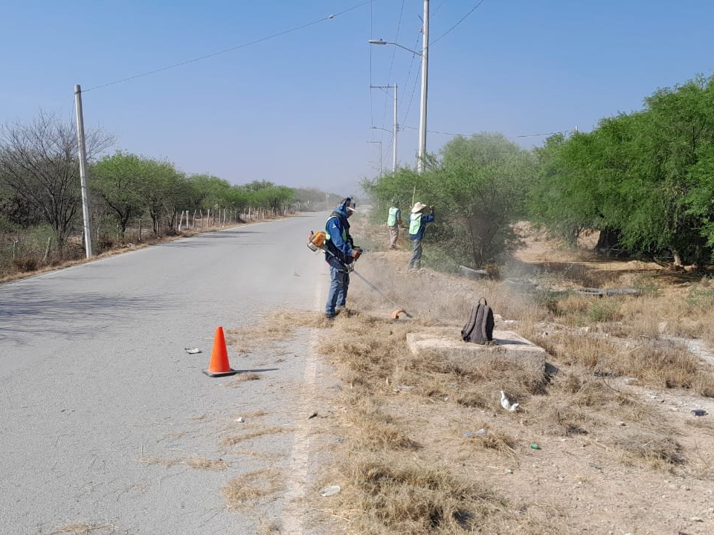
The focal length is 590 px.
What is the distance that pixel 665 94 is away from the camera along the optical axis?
602 inches

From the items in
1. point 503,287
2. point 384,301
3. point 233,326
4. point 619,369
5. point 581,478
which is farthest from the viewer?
point 503,287

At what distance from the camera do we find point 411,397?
542cm

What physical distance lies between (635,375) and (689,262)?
585 inches

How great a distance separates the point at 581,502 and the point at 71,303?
910 centimetres

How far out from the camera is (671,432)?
4953mm

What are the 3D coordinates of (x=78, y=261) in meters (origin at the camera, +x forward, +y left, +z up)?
(17.65, 8.37, 0.17)

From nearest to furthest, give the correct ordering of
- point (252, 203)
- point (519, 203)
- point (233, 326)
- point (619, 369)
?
point (619, 369), point (233, 326), point (519, 203), point (252, 203)

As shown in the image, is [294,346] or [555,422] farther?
[294,346]

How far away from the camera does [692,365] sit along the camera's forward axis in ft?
22.6

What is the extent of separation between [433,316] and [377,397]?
12.0ft

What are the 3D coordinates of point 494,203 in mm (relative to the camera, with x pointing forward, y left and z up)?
(16602, -3826, 1764)

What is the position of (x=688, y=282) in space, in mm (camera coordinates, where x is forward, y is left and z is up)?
(16943, -9305, -430)

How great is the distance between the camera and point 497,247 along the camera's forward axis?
17.6m

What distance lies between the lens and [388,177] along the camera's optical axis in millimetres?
21160

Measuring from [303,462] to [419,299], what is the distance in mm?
6251

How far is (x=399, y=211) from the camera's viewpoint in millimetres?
19165

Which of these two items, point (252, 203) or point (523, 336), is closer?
point (523, 336)

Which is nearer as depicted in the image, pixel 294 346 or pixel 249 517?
pixel 249 517

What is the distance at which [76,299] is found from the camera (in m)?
10.6

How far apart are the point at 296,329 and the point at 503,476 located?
15.8ft

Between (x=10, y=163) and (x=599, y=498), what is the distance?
24693 millimetres

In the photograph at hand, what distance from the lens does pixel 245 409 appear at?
5098 millimetres
